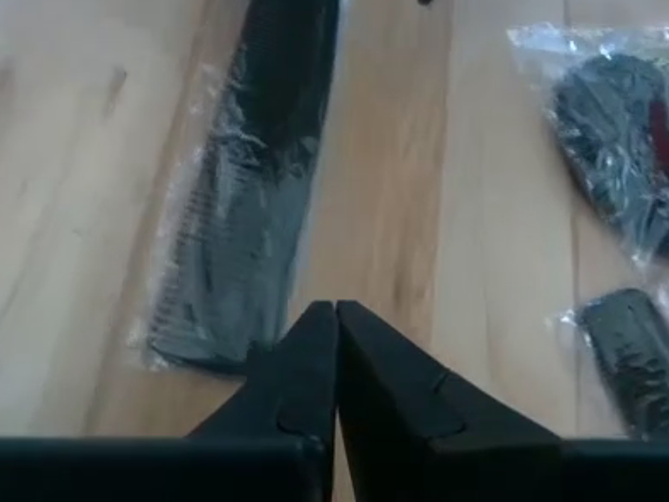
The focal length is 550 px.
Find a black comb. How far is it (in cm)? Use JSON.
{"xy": [222, 303], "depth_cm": 12.9}
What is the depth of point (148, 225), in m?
0.13
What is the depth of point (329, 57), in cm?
16.2
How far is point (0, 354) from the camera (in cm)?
11.3
